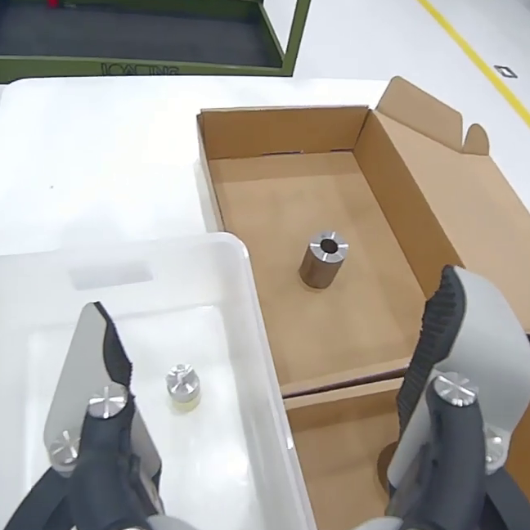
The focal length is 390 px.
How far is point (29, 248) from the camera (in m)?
0.382
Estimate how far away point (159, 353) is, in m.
0.351
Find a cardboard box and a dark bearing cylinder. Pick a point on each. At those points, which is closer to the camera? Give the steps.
Cardboard box: pixel (416, 199), depth: about 42.4 cm
Dark bearing cylinder: pixel (325, 253), depth: about 37.2 cm
Depths: 37.2 < 42.4
Closer to the camera: dark bearing cylinder
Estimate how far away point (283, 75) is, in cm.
88.2
